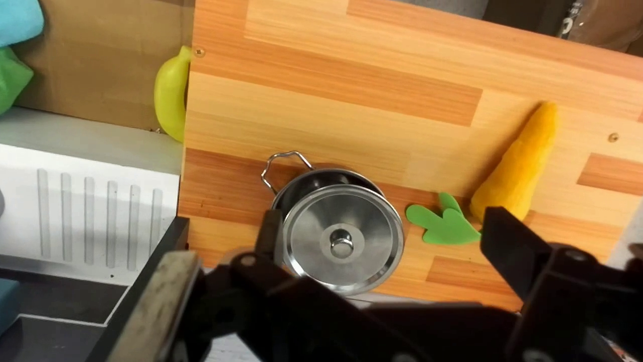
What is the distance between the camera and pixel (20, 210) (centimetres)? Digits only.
31.6
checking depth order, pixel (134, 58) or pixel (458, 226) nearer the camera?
pixel (458, 226)
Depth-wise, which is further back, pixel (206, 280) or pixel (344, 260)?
pixel (344, 260)
